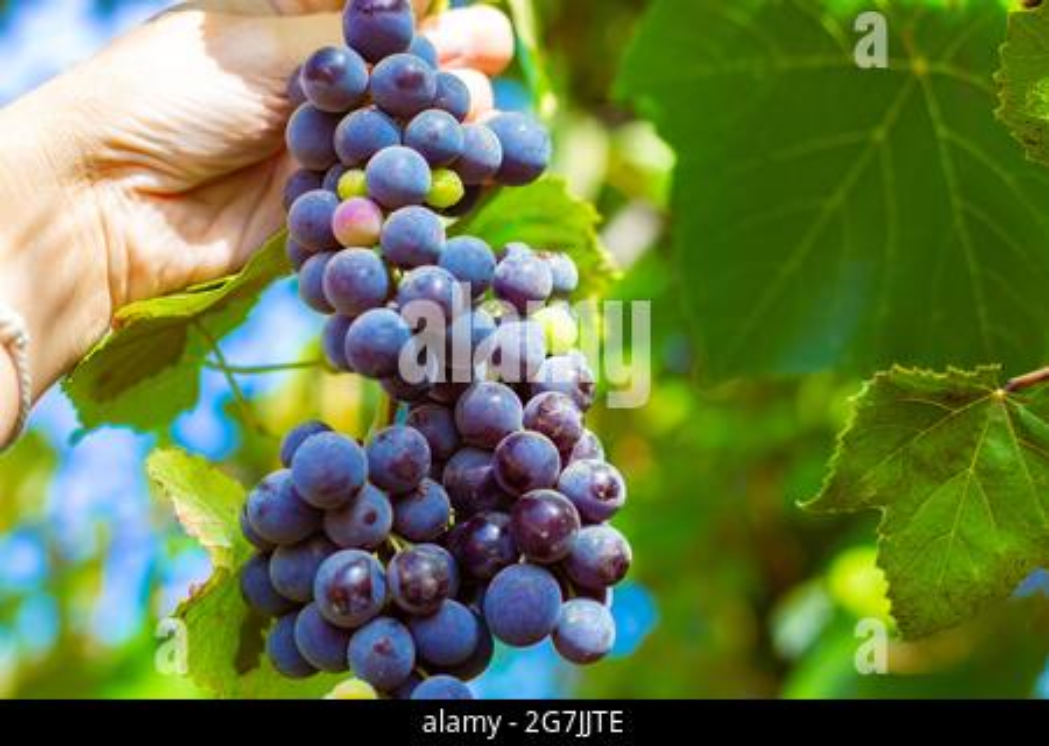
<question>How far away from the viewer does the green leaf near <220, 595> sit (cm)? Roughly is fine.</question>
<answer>about 48 cm</answer>
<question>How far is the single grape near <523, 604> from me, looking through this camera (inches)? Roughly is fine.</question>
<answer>about 17 in</answer>
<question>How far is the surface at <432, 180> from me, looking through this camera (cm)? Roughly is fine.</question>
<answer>about 48 cm</answer>
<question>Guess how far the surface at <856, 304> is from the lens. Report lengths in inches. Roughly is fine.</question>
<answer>about 24 in</answer>
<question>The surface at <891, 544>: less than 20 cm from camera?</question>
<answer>no</answer>
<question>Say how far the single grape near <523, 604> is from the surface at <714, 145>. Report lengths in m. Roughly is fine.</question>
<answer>about 0.22 m</answer>
